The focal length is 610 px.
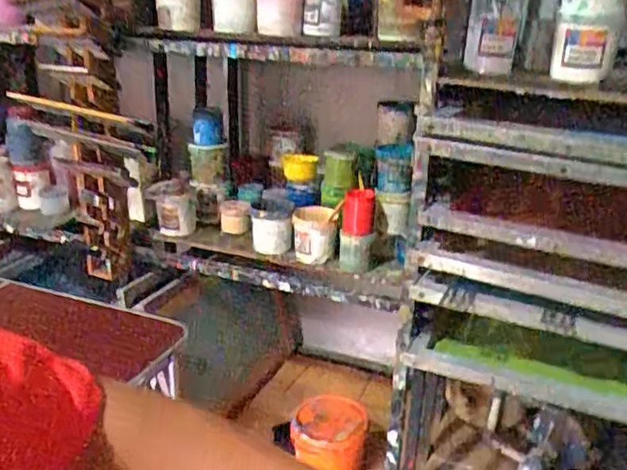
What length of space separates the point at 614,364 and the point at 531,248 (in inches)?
10.81

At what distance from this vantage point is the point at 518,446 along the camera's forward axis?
176.4 cm

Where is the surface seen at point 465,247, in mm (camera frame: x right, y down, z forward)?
(271, 22, 1092)

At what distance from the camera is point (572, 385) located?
3.627 ft

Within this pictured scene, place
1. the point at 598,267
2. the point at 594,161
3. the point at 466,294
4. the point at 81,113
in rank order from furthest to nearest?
the point at 81,113 > the point at 466,294 > the point at 598,267 > the point at 594,161

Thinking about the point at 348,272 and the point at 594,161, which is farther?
the point at 348,272

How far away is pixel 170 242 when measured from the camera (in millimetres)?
1744

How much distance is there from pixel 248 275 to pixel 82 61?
652mm

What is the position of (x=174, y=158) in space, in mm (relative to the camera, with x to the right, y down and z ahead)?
(-402, -221, 1763)

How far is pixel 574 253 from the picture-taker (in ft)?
3.302

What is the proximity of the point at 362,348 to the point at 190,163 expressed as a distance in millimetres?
956

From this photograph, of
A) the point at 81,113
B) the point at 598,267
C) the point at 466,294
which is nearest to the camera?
the point at 598,267

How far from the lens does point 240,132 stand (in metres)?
2.006

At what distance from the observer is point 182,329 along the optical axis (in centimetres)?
147.7

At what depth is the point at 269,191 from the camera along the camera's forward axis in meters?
1.792

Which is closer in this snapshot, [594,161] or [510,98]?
[594,161]

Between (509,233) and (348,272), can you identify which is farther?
(348,272)

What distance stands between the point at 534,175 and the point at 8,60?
1.443m

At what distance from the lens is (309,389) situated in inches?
84.31

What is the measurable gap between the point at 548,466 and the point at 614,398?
641 mm

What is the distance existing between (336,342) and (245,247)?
776 millimetres

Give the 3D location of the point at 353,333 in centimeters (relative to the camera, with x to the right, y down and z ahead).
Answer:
(14.7, 36.3, 224.3)

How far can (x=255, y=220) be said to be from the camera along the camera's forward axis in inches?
64.17
